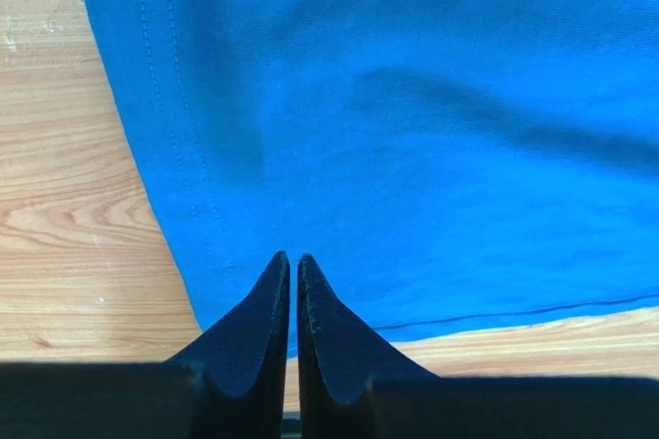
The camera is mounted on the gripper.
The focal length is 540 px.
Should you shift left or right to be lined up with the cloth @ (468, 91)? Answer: right
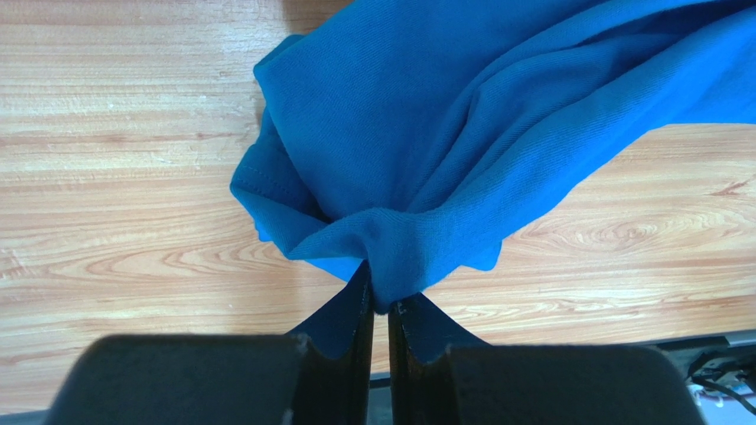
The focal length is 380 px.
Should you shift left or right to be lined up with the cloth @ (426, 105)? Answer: right
